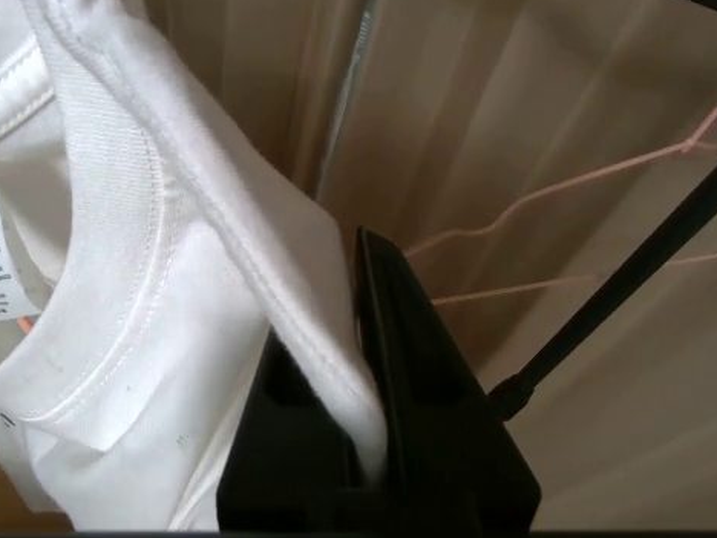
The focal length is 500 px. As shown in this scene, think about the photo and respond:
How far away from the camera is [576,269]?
645mm

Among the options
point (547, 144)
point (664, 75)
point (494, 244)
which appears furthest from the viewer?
point (494, 244)

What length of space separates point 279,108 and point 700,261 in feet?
2.10

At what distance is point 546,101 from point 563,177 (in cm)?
9.7

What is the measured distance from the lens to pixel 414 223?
0.78 m

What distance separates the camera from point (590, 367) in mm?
785

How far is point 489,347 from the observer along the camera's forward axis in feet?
2.69

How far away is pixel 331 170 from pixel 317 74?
146 mm

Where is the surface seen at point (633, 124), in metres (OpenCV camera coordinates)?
(0.285, -0.150, 0.548)

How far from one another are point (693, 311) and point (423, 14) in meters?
0.47

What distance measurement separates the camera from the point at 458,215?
71.7cm

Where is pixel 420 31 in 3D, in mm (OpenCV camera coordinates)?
(75, -290, 619)

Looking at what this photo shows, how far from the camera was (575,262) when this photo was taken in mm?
644

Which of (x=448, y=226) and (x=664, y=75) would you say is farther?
(x=448, y=226)

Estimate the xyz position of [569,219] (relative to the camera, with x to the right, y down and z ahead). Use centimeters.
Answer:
(25.6, -6.0, 64.0)

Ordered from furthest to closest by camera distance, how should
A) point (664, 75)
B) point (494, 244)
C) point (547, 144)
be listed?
point (494, 244), point (547, 144), point (664, 75)

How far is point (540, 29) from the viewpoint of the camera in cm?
53.2

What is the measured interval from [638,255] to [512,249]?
349 mm

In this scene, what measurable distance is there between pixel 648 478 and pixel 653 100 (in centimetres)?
54.4

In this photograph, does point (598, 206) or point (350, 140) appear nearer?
point (598, 206)

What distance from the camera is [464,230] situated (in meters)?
0.74

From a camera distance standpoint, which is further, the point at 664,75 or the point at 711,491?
the point at 711,491

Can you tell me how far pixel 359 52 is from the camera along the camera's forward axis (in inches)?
26.10
